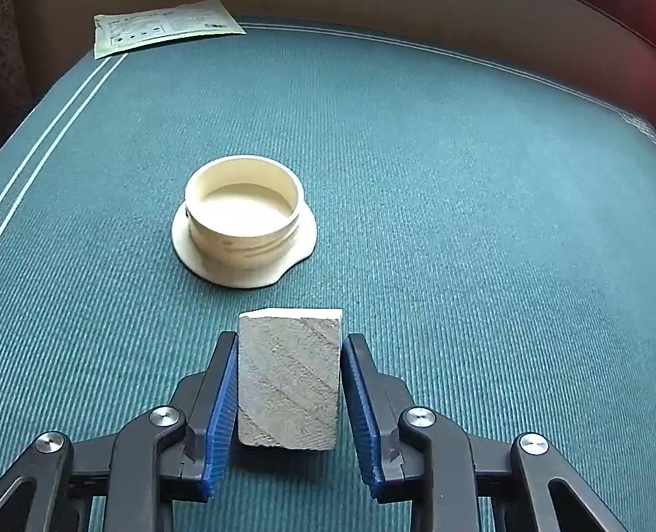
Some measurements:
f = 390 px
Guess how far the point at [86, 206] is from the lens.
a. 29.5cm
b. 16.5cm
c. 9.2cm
b.
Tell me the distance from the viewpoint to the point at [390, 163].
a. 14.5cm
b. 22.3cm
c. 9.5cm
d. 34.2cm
b.
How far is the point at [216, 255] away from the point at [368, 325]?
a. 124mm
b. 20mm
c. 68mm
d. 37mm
c.
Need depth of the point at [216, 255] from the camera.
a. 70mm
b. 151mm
b.
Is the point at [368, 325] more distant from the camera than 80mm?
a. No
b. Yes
b.
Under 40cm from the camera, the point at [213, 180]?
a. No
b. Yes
b.
